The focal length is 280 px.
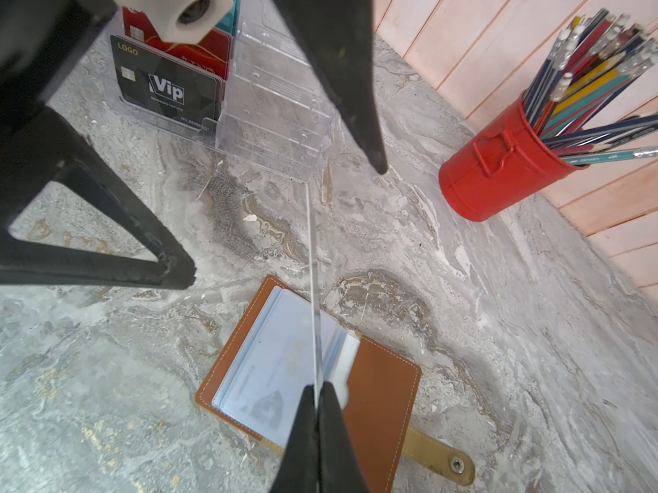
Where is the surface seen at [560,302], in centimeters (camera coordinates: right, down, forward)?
(30.4, 7.0, 38.2)

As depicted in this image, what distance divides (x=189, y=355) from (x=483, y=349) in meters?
0.292

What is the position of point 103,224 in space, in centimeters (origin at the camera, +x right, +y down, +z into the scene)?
(-18.2, -1.7, 21.4)

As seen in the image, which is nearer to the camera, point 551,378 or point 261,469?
point 261,469

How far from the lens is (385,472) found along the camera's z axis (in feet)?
0.693

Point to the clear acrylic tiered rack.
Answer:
[277, 111]

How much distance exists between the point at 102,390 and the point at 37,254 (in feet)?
0.489

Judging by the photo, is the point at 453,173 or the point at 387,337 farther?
the point at 453,173

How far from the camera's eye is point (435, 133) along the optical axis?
411mm

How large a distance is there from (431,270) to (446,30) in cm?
35.8

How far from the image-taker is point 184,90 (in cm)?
23.9

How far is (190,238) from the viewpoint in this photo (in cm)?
23.4

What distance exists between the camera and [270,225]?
266mm

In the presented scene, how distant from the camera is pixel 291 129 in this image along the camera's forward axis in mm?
280

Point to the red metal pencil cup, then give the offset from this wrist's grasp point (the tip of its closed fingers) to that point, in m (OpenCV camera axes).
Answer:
(496,175), offset (0.185, -0.121, 0.211)

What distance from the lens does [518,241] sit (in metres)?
0.394

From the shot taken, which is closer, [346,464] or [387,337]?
[346,464]

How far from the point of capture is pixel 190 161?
25.8cm

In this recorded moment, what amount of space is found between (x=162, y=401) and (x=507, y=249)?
1.358 feet
